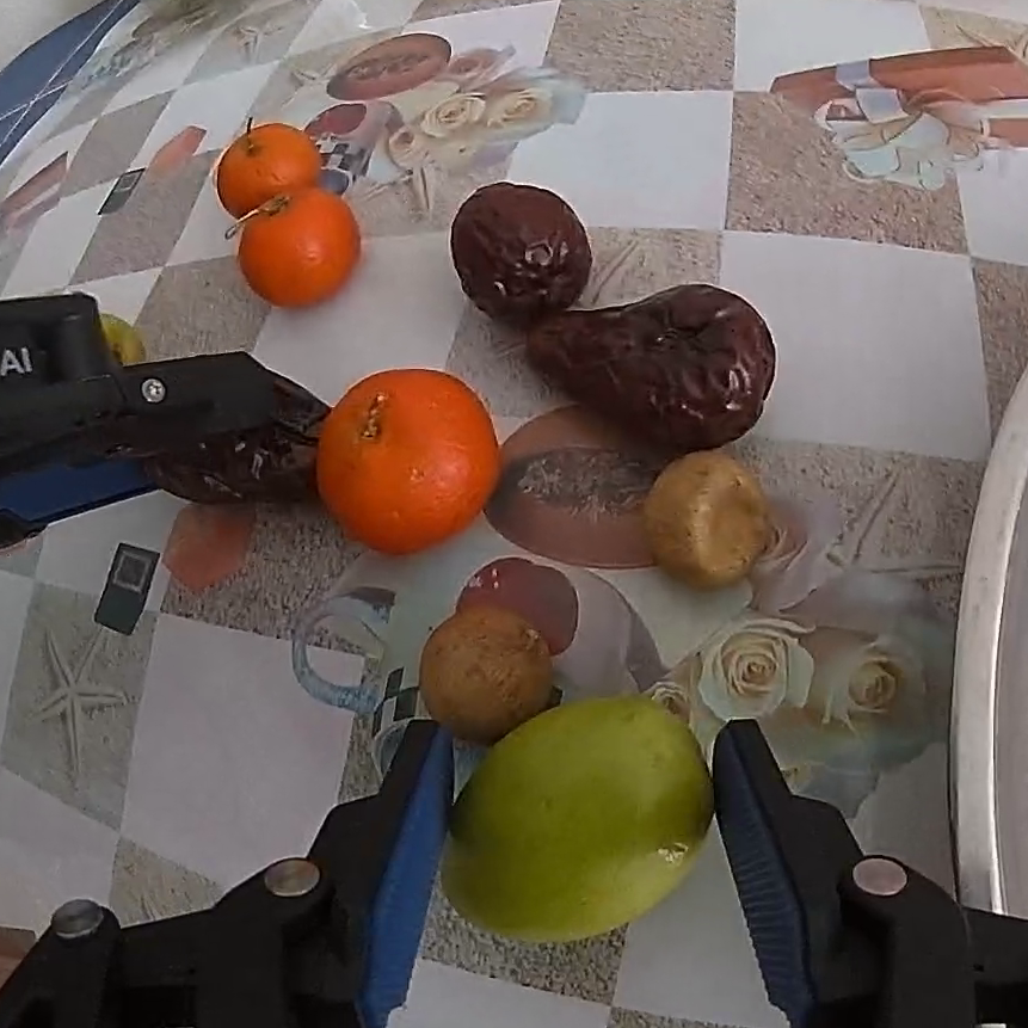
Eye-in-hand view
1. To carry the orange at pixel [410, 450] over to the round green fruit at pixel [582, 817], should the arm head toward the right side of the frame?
Yes.
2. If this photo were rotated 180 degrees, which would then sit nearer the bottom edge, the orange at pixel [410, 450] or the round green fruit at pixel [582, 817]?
The orange.
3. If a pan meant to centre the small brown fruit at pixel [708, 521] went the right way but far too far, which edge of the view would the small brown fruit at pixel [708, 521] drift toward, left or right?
Left.
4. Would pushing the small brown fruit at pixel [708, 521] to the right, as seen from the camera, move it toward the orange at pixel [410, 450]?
No.
